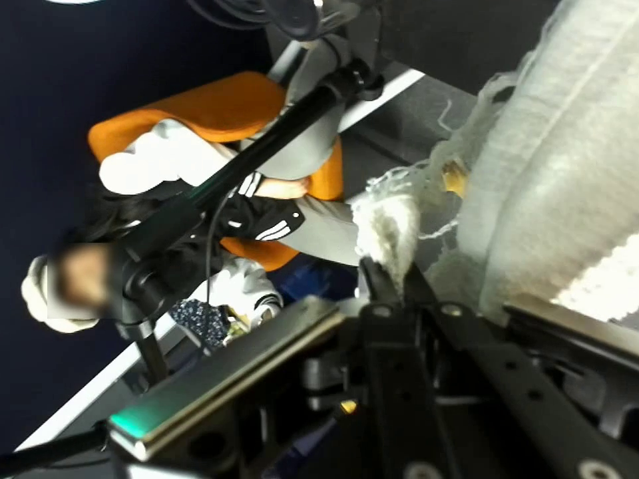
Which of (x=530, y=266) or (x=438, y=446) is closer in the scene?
(x=438, y=446)

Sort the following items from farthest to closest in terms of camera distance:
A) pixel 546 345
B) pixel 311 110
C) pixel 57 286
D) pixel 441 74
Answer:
pixel 57 286
pixel 311 110
pixel 441 74
pixel 546 345

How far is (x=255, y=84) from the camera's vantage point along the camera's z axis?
67.47 inches

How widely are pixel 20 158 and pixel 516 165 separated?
5.913 ft

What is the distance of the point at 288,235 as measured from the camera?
161.4 centimetres

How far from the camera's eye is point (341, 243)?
1.578 metres

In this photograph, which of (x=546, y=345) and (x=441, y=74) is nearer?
(x=546, y=345)

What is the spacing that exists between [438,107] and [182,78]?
37.32 inches

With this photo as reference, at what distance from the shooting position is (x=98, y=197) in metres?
1.468

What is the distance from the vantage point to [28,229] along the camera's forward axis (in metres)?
1.768

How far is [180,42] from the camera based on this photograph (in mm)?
1732

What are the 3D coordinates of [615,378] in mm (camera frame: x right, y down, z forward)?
(62, 29, 104)

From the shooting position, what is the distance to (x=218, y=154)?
1.387 meters

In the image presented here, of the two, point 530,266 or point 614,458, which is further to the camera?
point 530,266

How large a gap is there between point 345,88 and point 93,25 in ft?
4.853

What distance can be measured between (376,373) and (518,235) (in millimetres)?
78

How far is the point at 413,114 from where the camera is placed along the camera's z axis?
5.103 ft

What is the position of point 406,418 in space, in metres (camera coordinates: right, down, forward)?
(0.014, 0.029, 0.081)

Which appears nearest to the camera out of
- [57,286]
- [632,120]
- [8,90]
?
[632,120]

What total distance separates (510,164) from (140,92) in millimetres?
1791

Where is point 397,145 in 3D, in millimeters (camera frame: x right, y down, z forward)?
(268, -327, 1698)

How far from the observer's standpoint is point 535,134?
0.151 metres

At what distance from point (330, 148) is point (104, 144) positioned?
836mm
